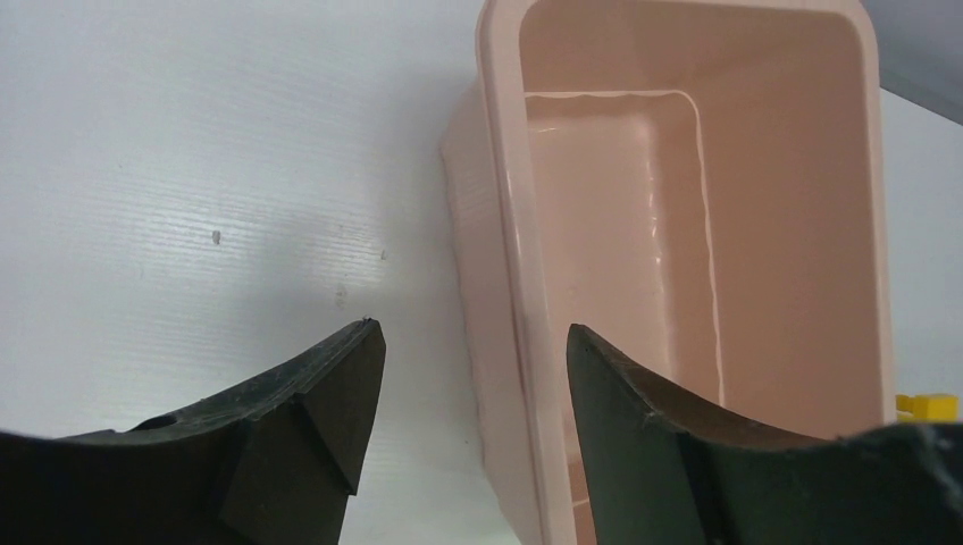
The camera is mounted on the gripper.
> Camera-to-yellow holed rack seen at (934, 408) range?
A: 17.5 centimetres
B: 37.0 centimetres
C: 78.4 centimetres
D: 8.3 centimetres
B
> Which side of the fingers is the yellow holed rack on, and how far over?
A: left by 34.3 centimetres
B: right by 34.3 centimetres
B
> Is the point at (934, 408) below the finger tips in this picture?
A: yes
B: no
A
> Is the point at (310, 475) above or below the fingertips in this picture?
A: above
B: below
B
